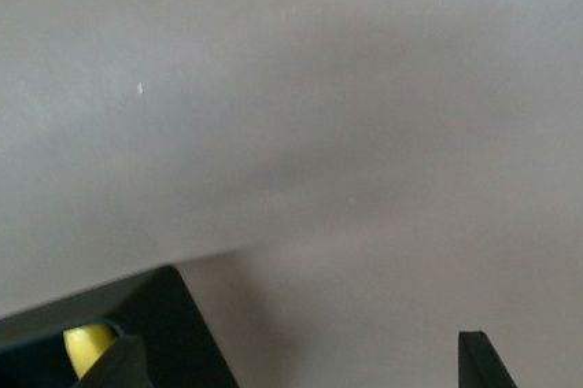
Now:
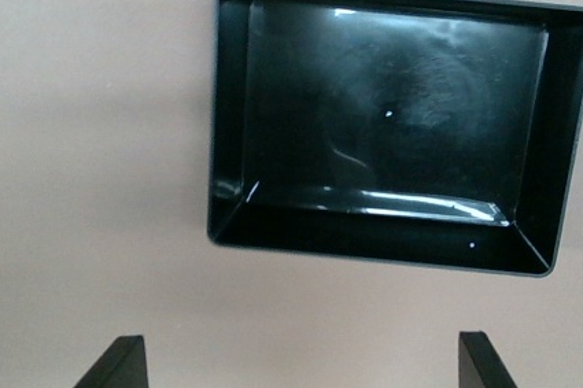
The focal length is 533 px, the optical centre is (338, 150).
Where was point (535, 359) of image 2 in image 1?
out of view
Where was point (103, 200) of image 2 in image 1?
[373, 345]
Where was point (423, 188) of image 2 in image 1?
out of view
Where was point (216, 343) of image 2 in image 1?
out of view
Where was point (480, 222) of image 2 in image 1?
out of view
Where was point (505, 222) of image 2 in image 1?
out of view
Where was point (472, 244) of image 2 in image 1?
out of view
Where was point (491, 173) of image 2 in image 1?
out of view
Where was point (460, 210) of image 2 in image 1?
out of view
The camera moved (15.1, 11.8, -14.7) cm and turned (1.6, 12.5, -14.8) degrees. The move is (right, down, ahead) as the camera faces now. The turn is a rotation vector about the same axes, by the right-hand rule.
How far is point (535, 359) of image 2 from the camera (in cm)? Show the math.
Match in image 1: out of view, so can't triangulate
Depth ≈ 62.1 cm
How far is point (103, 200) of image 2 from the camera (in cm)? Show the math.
Match in image 1: (373, 345)
Lens distortion: small
With the camera's turn undone = (373, 345) rotated by (-1.6, -12.5, 14.8) degrees = (202, 353)
Disparity in y = 353 - 200 = 153 px
Pixels from centre = 353 - 150 = 203 px
Depth = (focal length × move down - pixels from centre × move ahead) / disparity = (533 × 11.8 - 203 × (-14.7)) / 153 = (6289.4 - (-2984.1)) / 153 = 9273.5 / 153 = 60.6 cm
